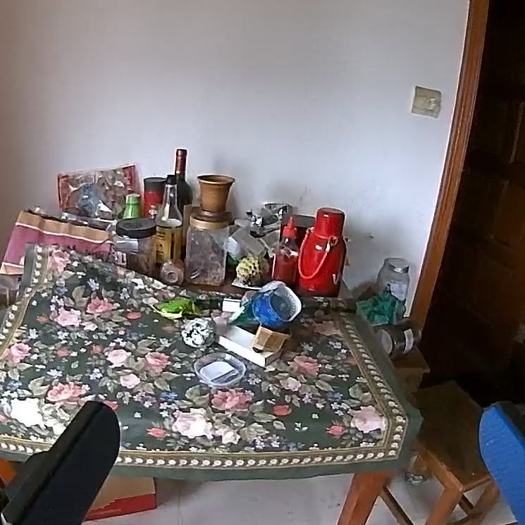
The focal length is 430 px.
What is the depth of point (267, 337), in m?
0.718
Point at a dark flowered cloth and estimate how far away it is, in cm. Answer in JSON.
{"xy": [81, 335], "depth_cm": 71.9}
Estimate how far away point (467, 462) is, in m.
0.908
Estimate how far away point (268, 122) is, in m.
1.151
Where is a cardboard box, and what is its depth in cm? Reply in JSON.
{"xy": [120, 495], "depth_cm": 104.7}
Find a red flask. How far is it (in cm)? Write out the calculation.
Position in the image: (324, 246)
Endpoints: (316, 295), (328, 207)
Size in pixels = √((328 − 316)² + (295 − 207)²) = 89 px
Real size ≈ 19.6 cm
Depth = focal length × real size / size in pixels = 430 × 19.6 / 89 = 94.7 cm
